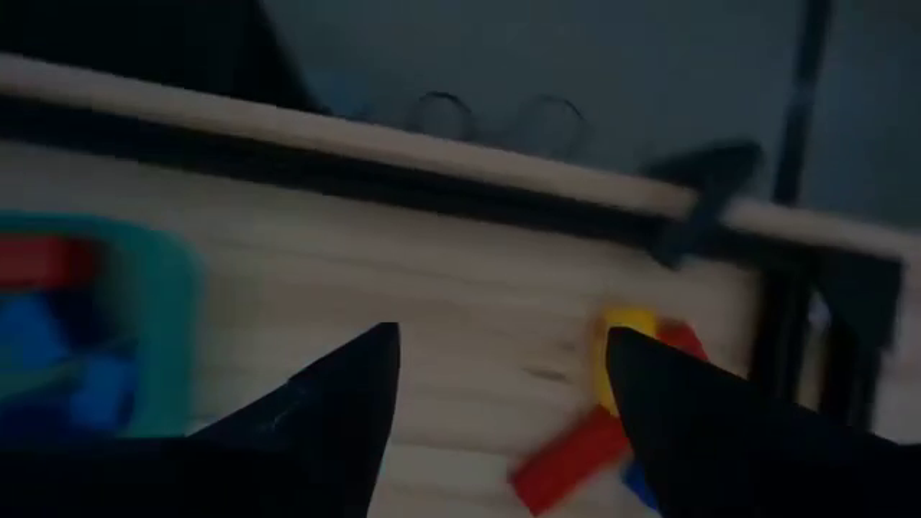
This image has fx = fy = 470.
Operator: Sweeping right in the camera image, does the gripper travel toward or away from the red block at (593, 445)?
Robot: toward
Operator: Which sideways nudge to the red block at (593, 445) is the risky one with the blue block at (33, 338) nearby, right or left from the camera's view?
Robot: left
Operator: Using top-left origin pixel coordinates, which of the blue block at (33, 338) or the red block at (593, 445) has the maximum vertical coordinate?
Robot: the red block
